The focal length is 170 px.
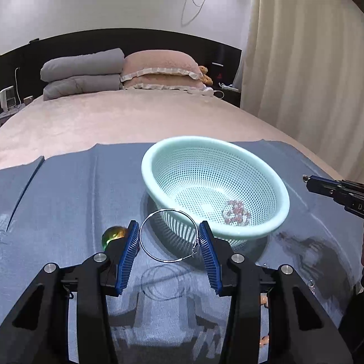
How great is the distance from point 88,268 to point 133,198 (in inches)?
7.94

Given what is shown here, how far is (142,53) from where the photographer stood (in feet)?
3.565

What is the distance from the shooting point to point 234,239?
15.0cm

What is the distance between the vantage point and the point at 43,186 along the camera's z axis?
242 millimetres

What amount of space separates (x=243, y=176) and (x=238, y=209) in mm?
64

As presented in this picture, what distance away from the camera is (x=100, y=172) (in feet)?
0.956

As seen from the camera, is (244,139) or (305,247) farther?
(244,139)

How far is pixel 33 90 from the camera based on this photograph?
947mm

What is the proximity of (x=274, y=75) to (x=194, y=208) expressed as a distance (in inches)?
58.97

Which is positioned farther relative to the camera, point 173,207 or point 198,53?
point 198,53

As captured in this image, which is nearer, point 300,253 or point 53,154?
point 300,253

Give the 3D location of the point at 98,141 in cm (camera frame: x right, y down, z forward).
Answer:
(-20.8, -10.2, 39.1)

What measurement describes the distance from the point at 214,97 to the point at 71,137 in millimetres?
1072

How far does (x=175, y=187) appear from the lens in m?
0.286

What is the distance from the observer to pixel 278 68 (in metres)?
1.051

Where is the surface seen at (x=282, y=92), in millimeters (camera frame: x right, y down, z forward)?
(844, -733, 1116)

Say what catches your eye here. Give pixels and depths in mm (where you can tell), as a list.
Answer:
- mint basket [284,202]: 195 mm
- silver hoop earring [168,237]
- iridescent ball [112,235]

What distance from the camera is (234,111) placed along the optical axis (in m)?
0.895
